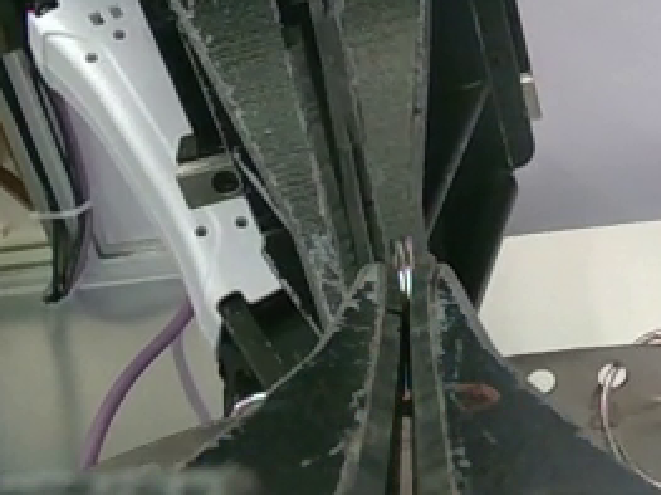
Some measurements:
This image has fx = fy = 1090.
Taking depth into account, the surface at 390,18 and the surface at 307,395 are 8.6cm apart.
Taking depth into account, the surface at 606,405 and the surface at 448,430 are 51.9cm apart.
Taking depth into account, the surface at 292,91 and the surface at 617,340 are 50.2cm apart.
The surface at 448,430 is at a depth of 8.8cm.
